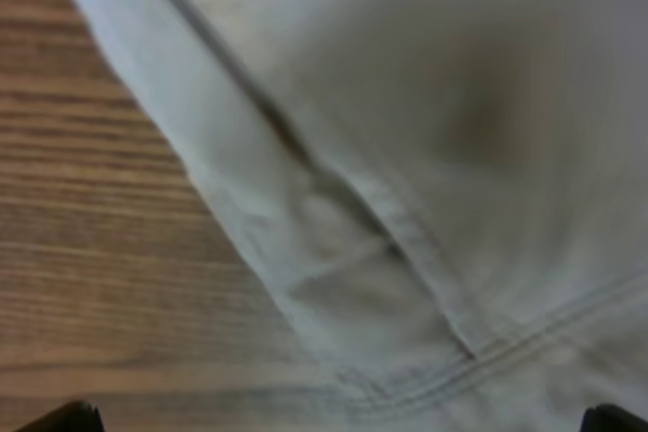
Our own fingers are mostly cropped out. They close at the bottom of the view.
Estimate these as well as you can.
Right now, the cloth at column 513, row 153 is 3 inches from the gripper tips.
